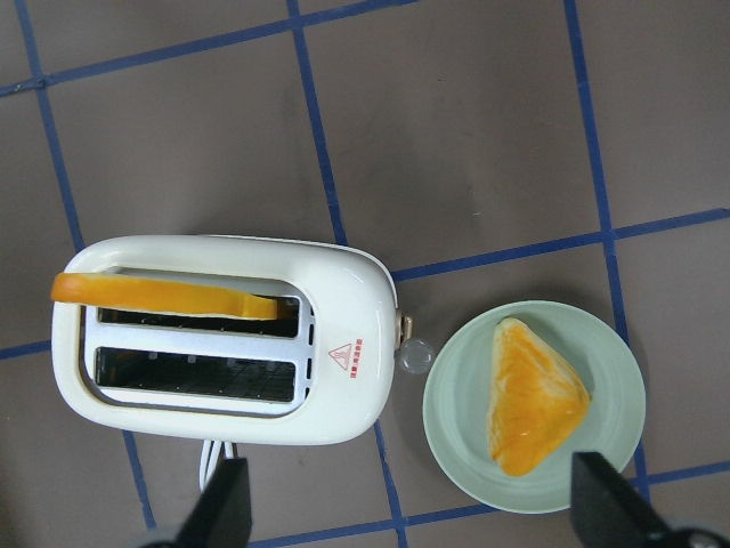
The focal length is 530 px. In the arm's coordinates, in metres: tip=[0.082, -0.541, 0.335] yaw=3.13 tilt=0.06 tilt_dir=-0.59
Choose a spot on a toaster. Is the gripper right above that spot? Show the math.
Toaster: pixel (302, 377)
Where the gripper would land: (400, 347)
Gap right in the picture ~ -0.064 m
Gap up in the picture ~ -0.019 m
Picture right, in the arm's axes = (cos(yaw), sin(yaw)) = (cos(3.13), sin(3.13)) = (-1.000, 0.012)
Picture up, in the arm's axes = (-sin(yaw), cos(yaw)) = (-0.012, -1.000)
Move = gap right * picture right + gap up * picture up = -0.064 * (-1.000, 0.012) + (-0.019) * (-0.012, -1.000) = (0.064, 0.018) m
Target = tip + move = (0.082, -0.541) + (0.064, 0.018) = (0.146, -0.523) m
Distance to move = sqrt(0.064**2 + 0.018**2) = 0.066 m
Lined up (within 0.02 m)? 0.066 >= 0.02, so no
